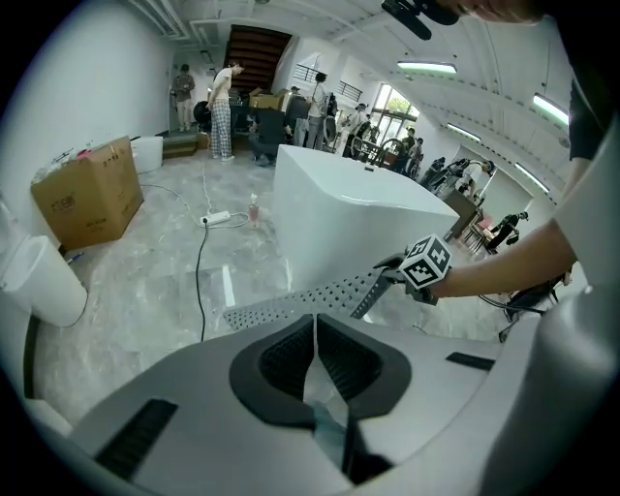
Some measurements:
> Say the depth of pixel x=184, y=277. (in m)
Approximately 0.651m.
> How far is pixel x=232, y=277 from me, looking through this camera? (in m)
The camera is 0.747m from pixel x=232, y=277.
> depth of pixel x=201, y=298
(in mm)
The depth is 615mm.
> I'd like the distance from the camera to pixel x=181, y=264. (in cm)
Close to 69.4cm.
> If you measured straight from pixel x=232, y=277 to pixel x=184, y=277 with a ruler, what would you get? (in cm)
Estimated: 27.7cm.
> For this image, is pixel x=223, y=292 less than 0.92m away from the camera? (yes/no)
Yes.
